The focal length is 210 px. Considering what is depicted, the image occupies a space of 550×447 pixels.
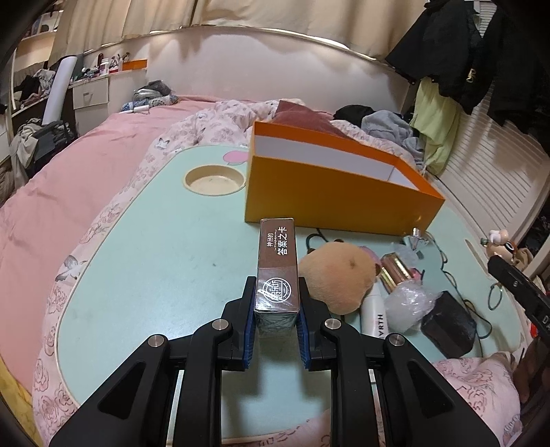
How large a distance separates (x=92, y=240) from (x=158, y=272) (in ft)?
0.49

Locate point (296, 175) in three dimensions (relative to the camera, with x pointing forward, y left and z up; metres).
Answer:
(0.166, -0.018, 0.045)

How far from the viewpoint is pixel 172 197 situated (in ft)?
0.69

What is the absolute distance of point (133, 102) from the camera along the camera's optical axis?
937 millimetres

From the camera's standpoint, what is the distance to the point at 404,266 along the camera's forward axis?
16.8 centimetres

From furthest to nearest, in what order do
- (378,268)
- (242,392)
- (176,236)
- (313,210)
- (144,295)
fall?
(313,210) → (176,236) → (378,268) → (144,295) → (242,392)

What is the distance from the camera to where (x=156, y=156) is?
53.7cm

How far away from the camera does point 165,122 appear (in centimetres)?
83.4

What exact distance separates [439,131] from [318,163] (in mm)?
937

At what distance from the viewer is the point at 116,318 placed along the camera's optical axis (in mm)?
104

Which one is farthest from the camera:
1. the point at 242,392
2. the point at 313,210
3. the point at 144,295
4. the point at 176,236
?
the point at 313,210

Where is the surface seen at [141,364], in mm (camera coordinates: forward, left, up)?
(48, 42, -43)

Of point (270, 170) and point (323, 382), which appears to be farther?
point (270, 170)

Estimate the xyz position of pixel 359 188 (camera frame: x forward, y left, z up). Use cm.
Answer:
(17.9, -7.8, 3.8)

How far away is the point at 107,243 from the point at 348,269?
19.9 cm

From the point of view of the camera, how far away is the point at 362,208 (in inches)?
7.74

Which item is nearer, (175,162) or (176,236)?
(176,236)

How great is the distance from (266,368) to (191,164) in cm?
26.6

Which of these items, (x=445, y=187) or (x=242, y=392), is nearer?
(x=242, y=392)

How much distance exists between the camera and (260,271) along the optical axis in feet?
0.31

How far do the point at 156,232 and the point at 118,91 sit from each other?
4.468ft

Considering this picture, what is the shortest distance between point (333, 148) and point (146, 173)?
1.114 ft

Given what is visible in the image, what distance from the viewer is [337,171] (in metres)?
0.17
